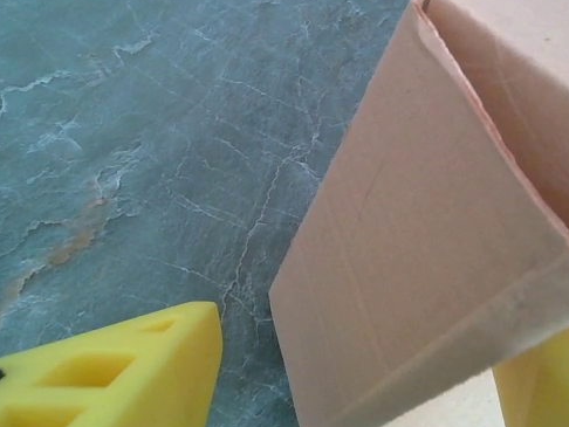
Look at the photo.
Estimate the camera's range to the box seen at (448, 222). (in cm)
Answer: about 6.3 centimetres
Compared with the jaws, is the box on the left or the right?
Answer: right
